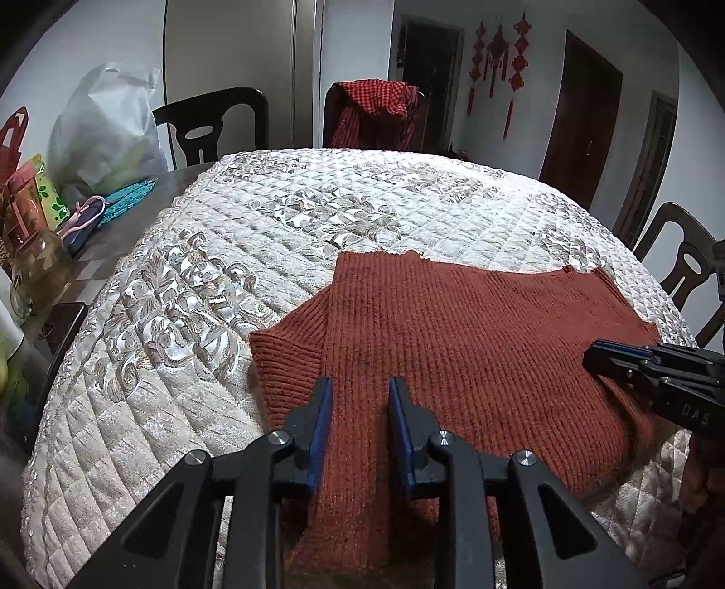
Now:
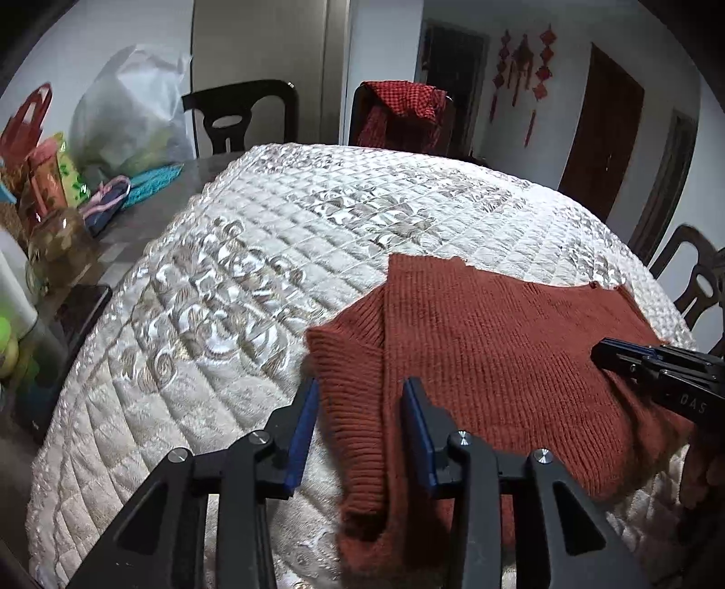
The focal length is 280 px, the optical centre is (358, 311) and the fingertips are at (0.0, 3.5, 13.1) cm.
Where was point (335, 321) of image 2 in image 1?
[281, 323]
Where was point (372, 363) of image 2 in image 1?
[311, 364]
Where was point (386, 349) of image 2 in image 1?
[324, 349]
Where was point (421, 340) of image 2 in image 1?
[361, 338]
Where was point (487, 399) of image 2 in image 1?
[432, 396]
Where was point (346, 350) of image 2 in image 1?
[285, 351]
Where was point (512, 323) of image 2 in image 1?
[467, 315]
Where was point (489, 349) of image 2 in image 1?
[437, 343]
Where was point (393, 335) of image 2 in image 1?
[333, 334]
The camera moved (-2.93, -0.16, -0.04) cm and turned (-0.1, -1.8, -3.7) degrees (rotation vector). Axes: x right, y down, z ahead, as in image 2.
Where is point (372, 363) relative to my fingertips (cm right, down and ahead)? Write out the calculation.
In image 1: (311, 364)
Lens distortion: small
Without the rotation = (311, 364) rotated by (0.1, 1.8, 3.7) degrees = (317, 360)
Parallax in x = 317 - 372 = -55 px
Pixels from centre = 317 - 358 = -41 px
Depth = (focal length × move right - pixels from centre × move ahead) / parallax = (280 × (-2.93) - (-41) × (-0.04)) / (-55) = (-820.4 - 1.64) / (-55) = -822.04 / (-55) = 14.9 cm
Right of the camera = (x - centre x) × depth / focal length = (372 - 358) × 14.9 / 280 = 0.7 cm
Down from the camera = (y - centre y) × depth / focal length = (363 - 311) × 14.9 / 280 = 2.8 cm
Offset = (right, down, depth) - fingertips = (0.7, 2.8, 14.9) - (0.0, 3.5, 13.1) = (0.7, -0.7, 1.8) cm
If I closed now, would that point be between the fingertips? no
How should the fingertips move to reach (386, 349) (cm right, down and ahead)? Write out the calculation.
In image 1: (324, 349)
Lens distortion: small
Without the rotation = (324, 349) rotated by (0.1, 1.8, 3.7) degrees = (331, 346)
Parallax in x = 331 - 386 = -55 px
Pixels from centre = 331 - 358 = -27 px
Depth = (focal length × move right - pixels from centre × move ahead) / parallax = (280 × (-2.93) - (-27) × (-0.04)) / (-55) = (-820.4 - 1.08) / (-55) = -821.48 / (-55) = 14.9 cm
Right of the camera = (x - centre x) × depth / focal length = (386 - 358) × 14.9 / 280 = 1.5 cm
Down from the camera = (y - centre y) × depth / focal length = (349 - 311) × 14.9 / 280 = 2.0 cm
Offset = (right, down, depth) - fingertips = (1.5, 2.0, 14.9) - (0.0, 3.5, 13.1) = (1.5, -1.5, 1.8) cm
If I closed now, would that point be between the fingertips? no
